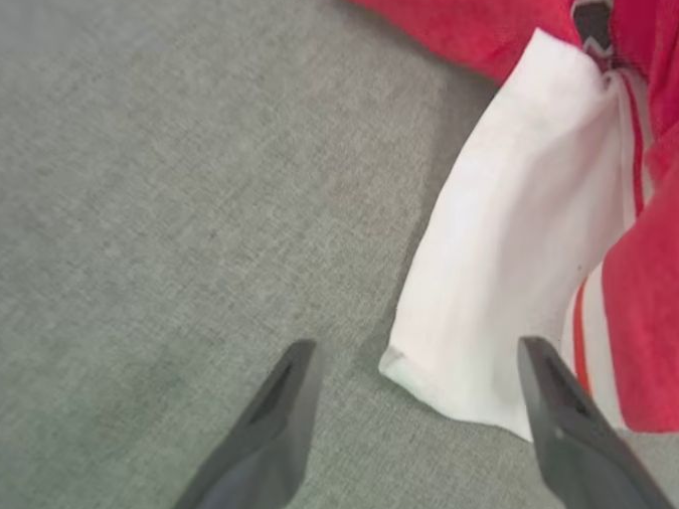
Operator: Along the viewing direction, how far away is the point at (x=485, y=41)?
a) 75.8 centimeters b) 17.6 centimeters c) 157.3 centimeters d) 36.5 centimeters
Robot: b
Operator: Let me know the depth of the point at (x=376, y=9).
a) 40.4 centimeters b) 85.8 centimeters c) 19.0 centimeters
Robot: c
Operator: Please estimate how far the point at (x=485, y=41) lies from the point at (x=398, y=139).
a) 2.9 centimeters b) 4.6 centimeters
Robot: b
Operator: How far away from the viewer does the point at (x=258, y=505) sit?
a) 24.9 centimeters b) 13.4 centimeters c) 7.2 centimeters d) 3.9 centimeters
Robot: c
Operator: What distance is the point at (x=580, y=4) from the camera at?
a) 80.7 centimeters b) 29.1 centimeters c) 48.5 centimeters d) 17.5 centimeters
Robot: d
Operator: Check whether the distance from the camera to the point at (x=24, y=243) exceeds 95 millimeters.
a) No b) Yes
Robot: b
